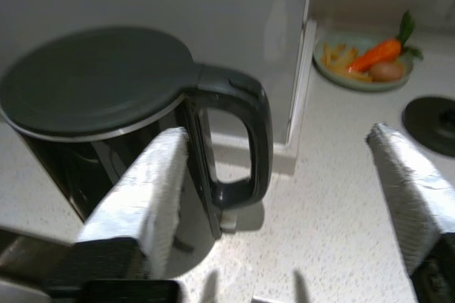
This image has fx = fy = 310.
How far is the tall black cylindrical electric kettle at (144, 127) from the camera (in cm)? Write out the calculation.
Real span: about 17.5 cm
Edge pixels: (2, 108), (272, 145)
Span in pixels = sqrt((272 - 2)^2 + (145 - 108)^2) = 273 px
Distance from the camera = focal length * real span / span in pixels = 310 * 17.5 / 273 = 19.9 cm
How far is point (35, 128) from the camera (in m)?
0.171
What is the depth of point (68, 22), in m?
0.339
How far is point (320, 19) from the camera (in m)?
0.676
